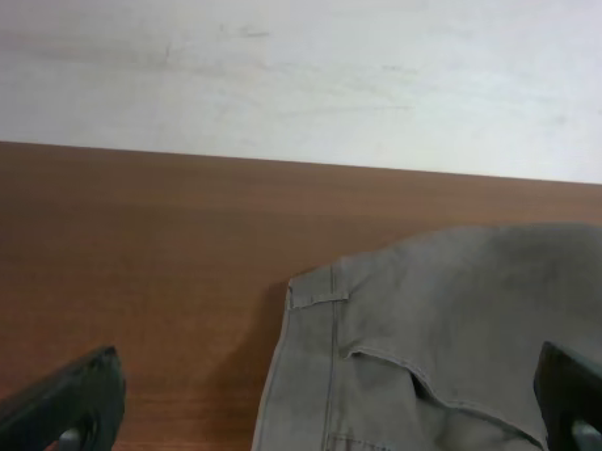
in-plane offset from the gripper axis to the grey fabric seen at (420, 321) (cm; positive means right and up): [7.5, -17.0]
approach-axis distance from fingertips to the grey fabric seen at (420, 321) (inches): 8.5
